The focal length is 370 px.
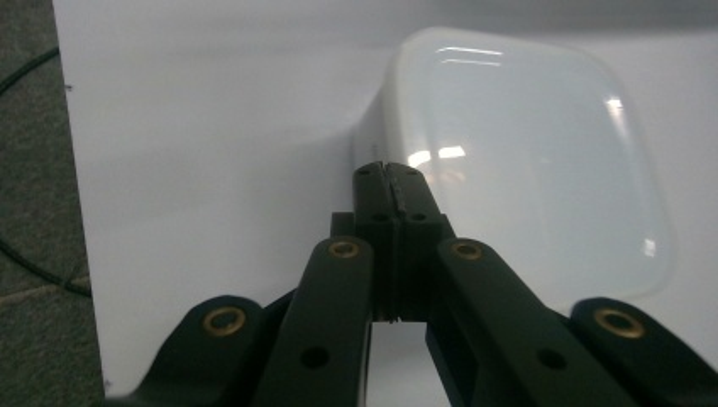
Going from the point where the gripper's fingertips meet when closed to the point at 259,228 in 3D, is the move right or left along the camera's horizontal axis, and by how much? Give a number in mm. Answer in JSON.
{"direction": "left", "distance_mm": 49}

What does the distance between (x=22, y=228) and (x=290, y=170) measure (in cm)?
81.4

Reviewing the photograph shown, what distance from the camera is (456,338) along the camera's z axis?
68 mm

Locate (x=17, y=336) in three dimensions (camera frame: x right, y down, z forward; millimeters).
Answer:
(-621, 241, 665)

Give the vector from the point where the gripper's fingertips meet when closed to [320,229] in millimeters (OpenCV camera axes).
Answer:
(-23, 17, 65)

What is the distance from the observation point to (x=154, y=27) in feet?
0.56

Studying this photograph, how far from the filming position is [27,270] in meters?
0.69

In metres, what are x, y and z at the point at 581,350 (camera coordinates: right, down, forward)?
(0.032, 0.021, 0.052)

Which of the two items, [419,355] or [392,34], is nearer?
[419,355]

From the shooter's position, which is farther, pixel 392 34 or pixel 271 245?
pixel 392 34

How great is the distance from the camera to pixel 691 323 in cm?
22.9

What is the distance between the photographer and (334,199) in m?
0.18

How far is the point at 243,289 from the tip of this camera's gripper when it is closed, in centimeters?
8.2

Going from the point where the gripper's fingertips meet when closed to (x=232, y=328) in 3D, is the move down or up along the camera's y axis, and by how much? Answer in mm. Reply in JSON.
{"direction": "down", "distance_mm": 25}

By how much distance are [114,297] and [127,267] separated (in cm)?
1.2

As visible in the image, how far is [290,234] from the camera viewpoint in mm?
167

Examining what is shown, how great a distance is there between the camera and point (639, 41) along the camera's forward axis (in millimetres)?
294

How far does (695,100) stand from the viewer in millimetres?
297

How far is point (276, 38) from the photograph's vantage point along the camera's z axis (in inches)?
7.40

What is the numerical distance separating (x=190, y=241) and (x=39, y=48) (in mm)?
933

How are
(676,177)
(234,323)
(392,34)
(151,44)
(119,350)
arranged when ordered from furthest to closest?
(676,177) > (392,34) > (151,44) > (119,350) > (234,323)

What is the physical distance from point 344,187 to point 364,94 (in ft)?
0.18

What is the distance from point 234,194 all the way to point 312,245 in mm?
42

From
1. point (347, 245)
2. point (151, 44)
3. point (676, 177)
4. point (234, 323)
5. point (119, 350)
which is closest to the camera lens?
point (234, 323)

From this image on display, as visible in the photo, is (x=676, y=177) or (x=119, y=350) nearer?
(x=119, y=350)

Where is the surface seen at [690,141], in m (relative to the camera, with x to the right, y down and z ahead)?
(0.254, -0.048, 0.280)

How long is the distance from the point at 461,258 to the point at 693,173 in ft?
0.99
